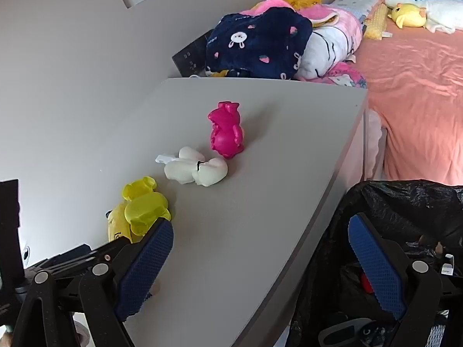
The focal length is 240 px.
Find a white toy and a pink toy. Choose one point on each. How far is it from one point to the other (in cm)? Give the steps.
White toy: pixel (186, 169), depth ≈ 26.0 cm
Pink toy: pixel (227, 134), depth ≈ 26.0 cm
Offset in the image plane ≈ 6.1 cm
Depth offset = 26.0 - 26.0 = 0.0 cm
Straight-line distance = sqrt(offset in the image plane^2 + depth offset^2) = sqrt(6.1^2 + 0.0^2) = 6.1 cm
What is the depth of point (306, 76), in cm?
60.9
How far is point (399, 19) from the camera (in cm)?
94.7
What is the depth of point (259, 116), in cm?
32.3
